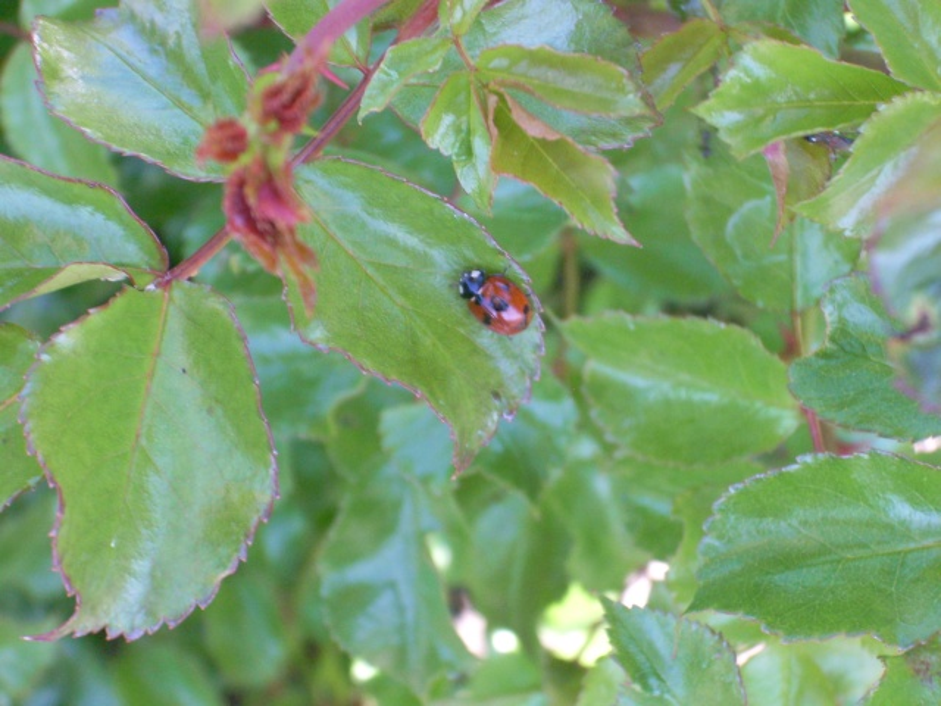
Side to side, the width of the red-tinged leaf at pixel column 149, row 456 is about 21 millimetres.
End to end, the red-tinged leaf at pixel column 149, row 456 spans about 31 millimetres.
The actual distance between the red-tinged leaf at pixel column 149, row 456 and the ladybug's red wing case at pixel column 496, row 302 is close to 34 millimetres.
